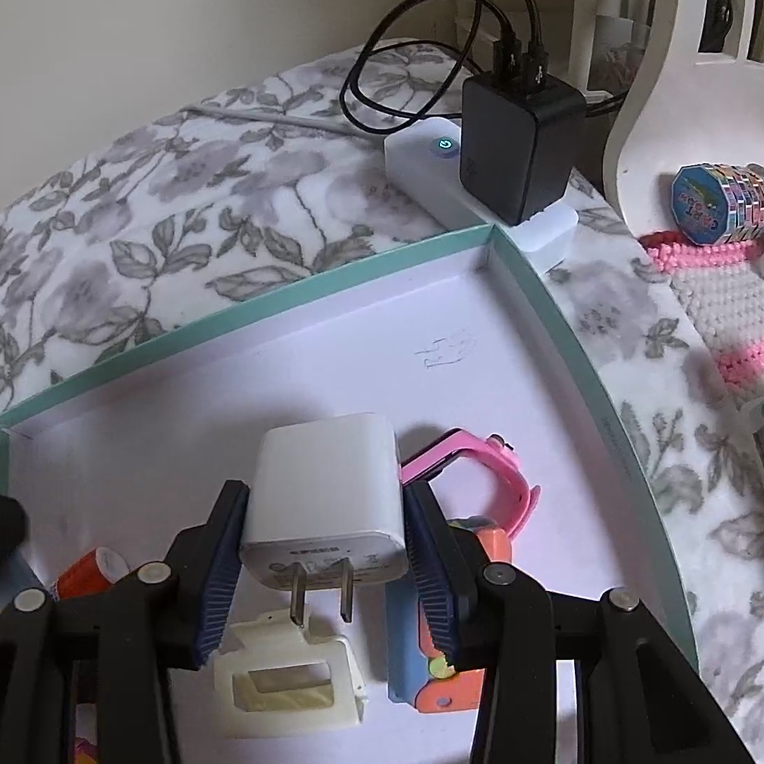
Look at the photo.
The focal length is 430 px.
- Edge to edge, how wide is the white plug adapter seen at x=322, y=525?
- about 0.039 m
